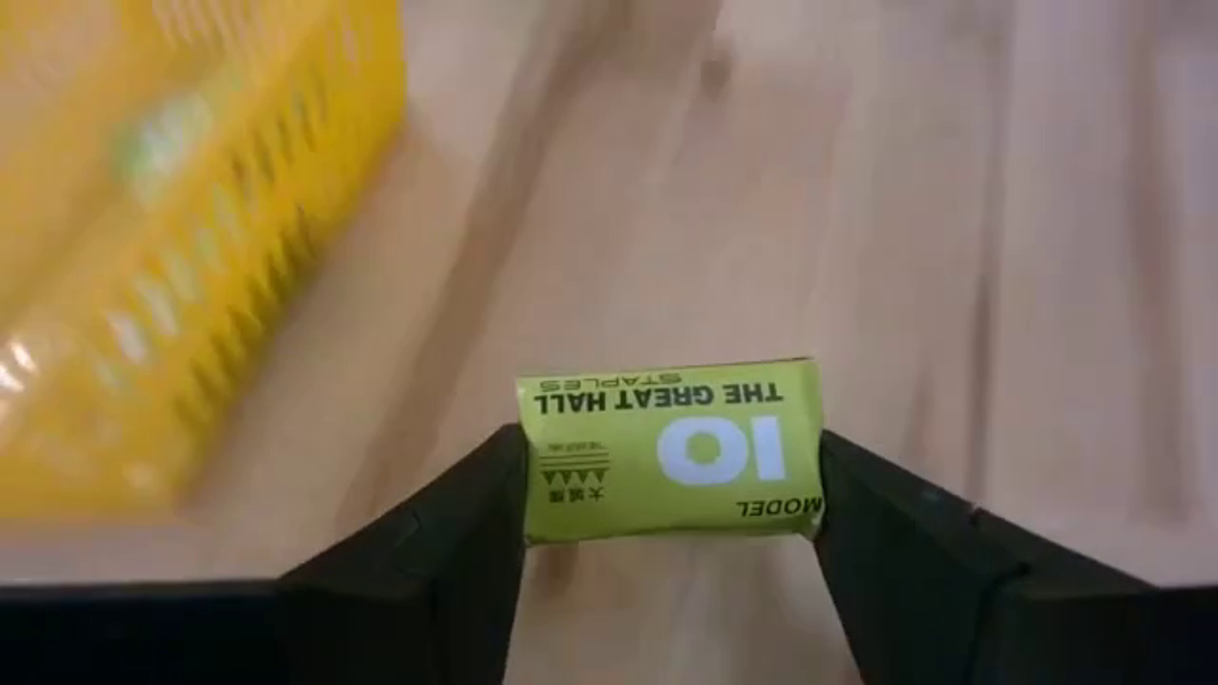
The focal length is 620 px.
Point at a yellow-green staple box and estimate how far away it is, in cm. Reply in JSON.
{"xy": [670, 448], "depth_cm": 10.0}
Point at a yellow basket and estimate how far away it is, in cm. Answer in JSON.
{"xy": [221, 162], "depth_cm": 11.1}
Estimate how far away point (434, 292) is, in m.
0.16
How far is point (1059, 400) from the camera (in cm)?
14.2
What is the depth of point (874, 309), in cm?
15.3
